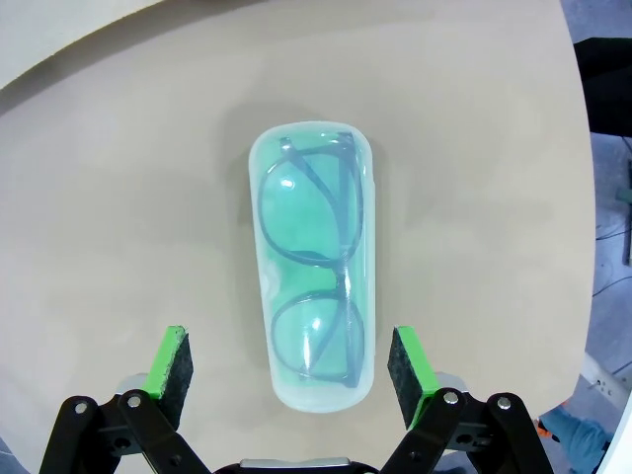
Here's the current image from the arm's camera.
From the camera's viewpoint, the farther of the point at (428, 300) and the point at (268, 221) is the point at (428, 300).
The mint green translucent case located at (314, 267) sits 17.7 cm from the camera.
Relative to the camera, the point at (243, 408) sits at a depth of 23.2 cm.
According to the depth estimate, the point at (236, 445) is 24.2 cm from the camera.
